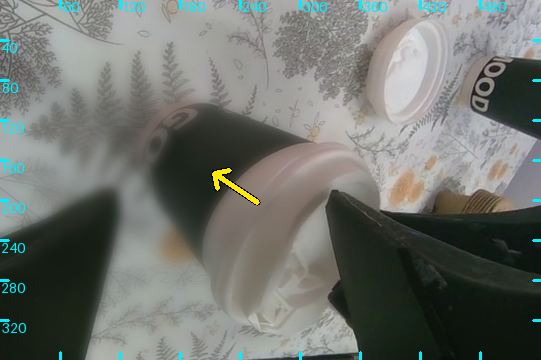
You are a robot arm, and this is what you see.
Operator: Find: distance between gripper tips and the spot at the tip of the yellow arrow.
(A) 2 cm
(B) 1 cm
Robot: (A) 2 cm
